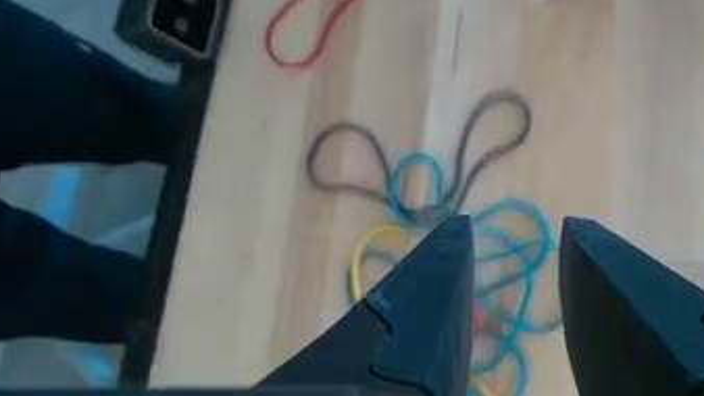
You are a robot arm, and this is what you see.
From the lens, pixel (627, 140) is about 11 inches away.
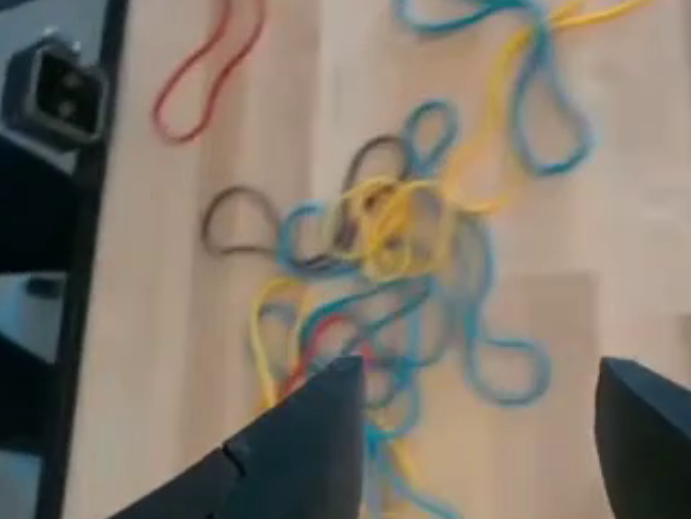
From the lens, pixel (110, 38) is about 18 inches away.
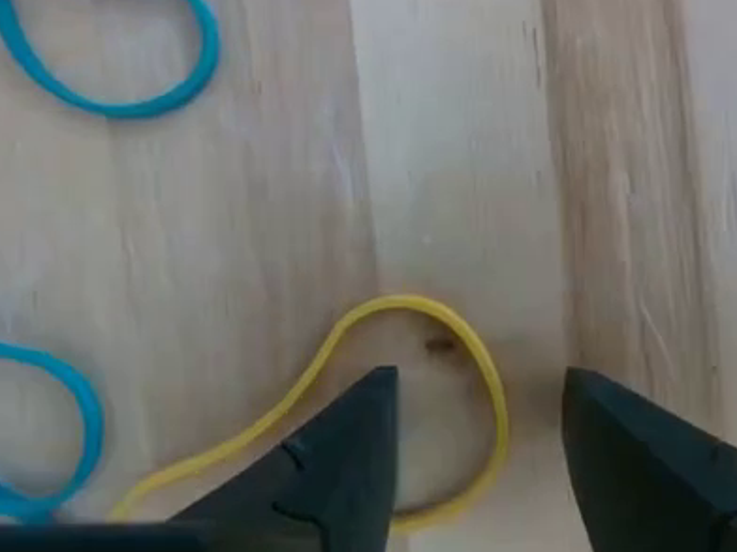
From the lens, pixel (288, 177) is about 4 inches away.
